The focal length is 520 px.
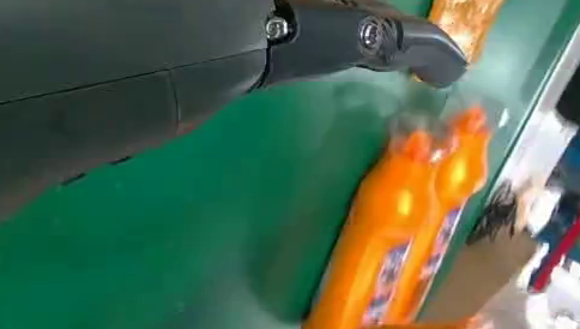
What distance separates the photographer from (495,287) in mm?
936

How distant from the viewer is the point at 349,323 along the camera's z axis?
1.677 feet

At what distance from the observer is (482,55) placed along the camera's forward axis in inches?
21.77

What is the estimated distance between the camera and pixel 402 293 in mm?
586
